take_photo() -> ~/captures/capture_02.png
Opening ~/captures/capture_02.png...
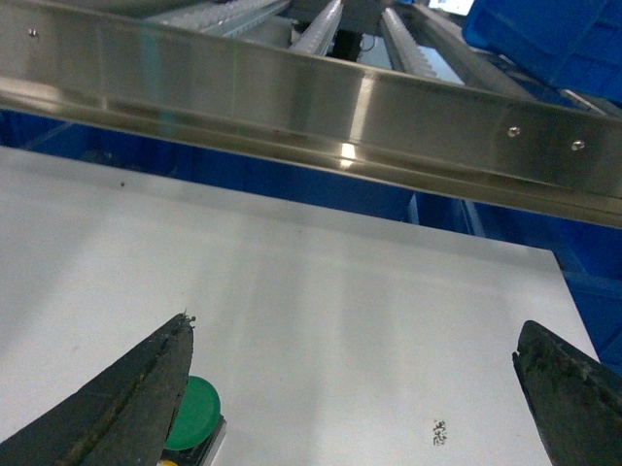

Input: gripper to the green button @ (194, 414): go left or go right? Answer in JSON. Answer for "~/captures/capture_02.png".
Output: {"estimate": "left"}
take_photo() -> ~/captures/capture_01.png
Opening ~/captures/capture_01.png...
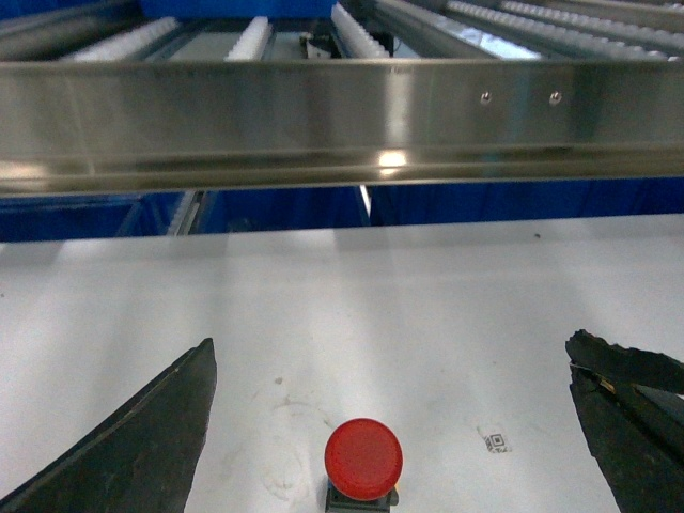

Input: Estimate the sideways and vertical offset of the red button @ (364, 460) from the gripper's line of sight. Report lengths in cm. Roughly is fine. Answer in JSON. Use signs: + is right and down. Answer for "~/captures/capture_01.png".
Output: {"right_cm": 0, "down_cm": 11}
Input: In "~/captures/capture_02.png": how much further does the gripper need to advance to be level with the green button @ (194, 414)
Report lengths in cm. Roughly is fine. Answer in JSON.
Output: {"estimate_cm": 5}
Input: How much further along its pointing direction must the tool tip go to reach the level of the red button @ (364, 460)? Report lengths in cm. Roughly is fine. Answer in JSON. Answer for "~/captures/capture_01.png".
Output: {"estimate_cm": 5}
